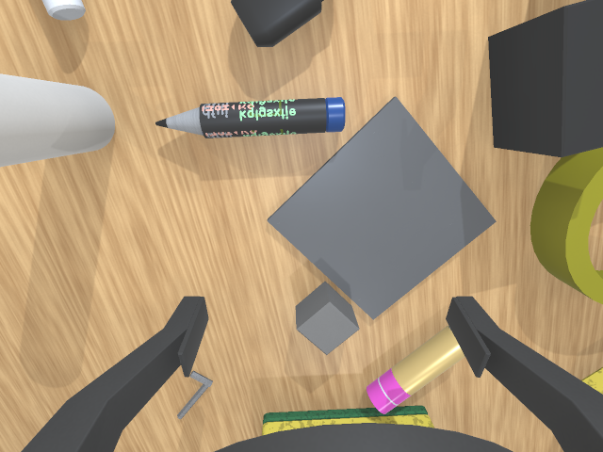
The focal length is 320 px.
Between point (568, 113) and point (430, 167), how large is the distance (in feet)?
0.185

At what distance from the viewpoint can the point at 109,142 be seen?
15.5 cm

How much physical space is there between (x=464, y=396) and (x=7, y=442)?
30.9 cm

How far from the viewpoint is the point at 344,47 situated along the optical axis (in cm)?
14.5

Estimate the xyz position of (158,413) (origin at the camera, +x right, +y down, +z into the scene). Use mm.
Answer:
(-94, 124, 211)

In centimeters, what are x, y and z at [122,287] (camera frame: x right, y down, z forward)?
(-10.1, 3.5, 18.0)

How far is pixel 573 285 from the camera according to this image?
0.168 meters

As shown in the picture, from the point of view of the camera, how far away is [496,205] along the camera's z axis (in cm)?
17.2

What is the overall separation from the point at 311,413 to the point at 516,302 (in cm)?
14.7

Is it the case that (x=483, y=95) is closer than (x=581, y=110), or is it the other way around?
(x=581, y=110)

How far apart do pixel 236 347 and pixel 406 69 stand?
0.179m

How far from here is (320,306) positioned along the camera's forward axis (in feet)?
0.541

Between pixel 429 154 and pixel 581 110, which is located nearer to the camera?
pixel 581 110

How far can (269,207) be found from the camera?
168mm

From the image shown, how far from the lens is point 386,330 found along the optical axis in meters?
0.196

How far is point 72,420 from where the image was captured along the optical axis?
8.2 cm

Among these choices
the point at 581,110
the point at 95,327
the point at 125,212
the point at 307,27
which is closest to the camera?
the point at 581,110
